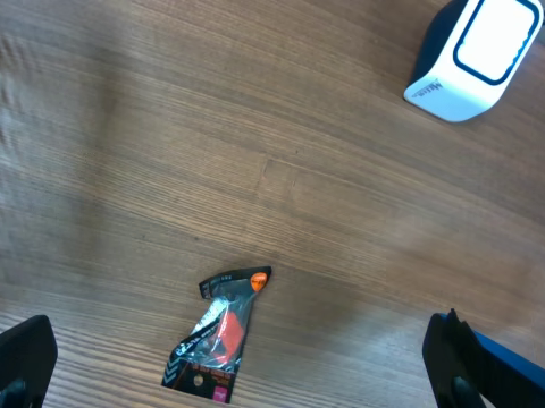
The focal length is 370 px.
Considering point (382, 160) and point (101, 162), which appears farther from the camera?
point (382, 160)

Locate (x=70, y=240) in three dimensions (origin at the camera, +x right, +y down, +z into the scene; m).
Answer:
(-0.191, 0.035, 0.332)

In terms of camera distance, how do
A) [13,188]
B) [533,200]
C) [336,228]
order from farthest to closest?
[533,200]
[336,228]
[13,188]

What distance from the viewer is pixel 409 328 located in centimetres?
44.7

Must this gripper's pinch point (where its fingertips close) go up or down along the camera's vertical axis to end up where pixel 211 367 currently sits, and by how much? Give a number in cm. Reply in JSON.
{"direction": "down", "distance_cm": 12.6}

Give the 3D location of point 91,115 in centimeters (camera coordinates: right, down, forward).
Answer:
(-17.5, -8.6, 34.2)

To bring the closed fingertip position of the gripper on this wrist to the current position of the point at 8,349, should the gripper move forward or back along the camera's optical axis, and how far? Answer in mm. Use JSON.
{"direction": "back", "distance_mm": 23}

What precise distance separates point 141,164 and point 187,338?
6.93 inches

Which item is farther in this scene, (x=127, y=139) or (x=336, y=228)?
(x=336, y=228)

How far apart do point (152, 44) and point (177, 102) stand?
2.49 inches

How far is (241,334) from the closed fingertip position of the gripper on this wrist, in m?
0.285

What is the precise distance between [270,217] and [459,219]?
24.5 centimetres

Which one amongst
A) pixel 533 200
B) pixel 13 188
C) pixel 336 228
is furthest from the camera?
pixel 533 200

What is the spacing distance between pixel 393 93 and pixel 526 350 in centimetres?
37.6

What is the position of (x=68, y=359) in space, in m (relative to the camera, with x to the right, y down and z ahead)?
(-0.191, 0.147, 0.328)

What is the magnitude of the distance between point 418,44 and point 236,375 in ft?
1.440

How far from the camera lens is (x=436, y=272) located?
0.462m

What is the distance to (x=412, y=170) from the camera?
0.455m

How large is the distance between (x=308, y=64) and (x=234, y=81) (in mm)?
89

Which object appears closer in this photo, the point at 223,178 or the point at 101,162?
the point at 101,162

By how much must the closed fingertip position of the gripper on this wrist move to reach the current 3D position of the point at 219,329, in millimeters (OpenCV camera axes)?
(-42, 87, 256)

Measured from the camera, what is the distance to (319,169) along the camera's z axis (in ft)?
1.366

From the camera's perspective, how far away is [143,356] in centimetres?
35.0

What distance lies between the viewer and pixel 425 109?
1.508ft

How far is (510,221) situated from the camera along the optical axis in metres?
0.500

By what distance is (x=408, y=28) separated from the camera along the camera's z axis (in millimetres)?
460

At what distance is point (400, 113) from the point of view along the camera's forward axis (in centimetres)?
45.2
